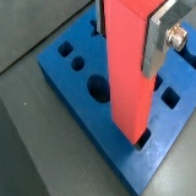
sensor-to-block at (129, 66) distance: 151 mm
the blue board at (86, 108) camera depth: 288 mm
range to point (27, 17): 387 mm
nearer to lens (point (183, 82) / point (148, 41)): point (148, 41)
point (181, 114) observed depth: 272 mm
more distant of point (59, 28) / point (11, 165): point (59, 28)
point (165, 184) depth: 288 mm
